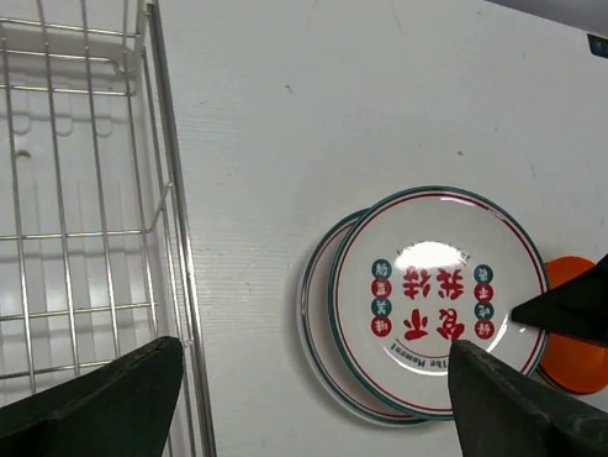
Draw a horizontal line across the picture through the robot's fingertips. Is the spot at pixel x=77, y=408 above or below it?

below

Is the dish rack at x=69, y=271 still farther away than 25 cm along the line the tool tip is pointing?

no

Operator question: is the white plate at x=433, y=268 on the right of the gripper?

yes

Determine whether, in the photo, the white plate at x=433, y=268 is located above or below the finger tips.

above

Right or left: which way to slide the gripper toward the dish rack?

left

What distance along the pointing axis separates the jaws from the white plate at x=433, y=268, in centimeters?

20.9

